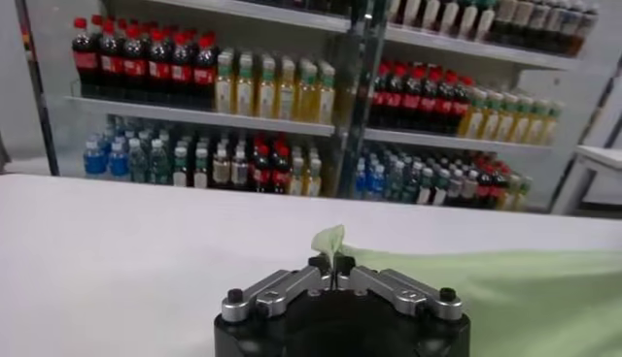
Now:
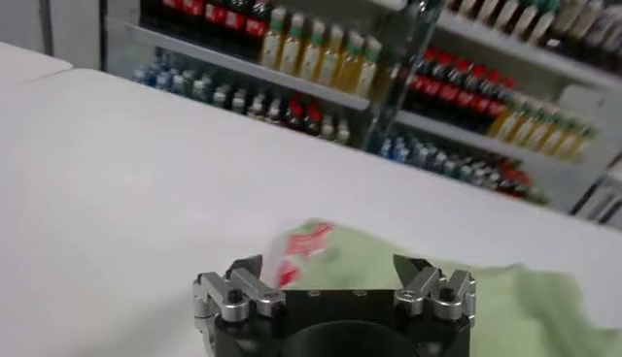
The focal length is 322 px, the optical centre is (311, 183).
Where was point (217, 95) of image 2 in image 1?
[178, 151]
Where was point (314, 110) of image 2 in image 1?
[280, 145]
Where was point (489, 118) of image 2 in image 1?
[455, 119]
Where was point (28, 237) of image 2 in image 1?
out of view
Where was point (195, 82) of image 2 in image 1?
[153, 142]
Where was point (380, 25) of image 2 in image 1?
[331, 49]
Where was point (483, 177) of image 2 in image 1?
[463, 176]
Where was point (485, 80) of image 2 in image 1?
[443, 82]
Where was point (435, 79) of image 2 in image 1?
[395, 91]
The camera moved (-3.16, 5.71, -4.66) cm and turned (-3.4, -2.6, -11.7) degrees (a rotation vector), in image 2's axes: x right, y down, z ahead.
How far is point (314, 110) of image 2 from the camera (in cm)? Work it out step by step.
Same point in image 1: (280, 145)
Lens distortion: small
Without the rotation = (280, 145) rotated by (3.4, 2.6, 11.7) degrees = (305, 122)
Disparity in y = 122 - 110 = 12 px
Pixels from centre = 122 - 183 = -61 px
Depth = (focal length * move down - pixels from centre * move ahead) / disparity = (322 * 5.71 - (-61) * (-4.66)) / 12 = (1838.62 - 284.26) / 12 = 1554.36 / 12 = 129.5 cm
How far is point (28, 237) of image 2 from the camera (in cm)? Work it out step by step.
Same point in image 1: out of view, so can't triangulate
Estimated depth ~ 22.6 cm
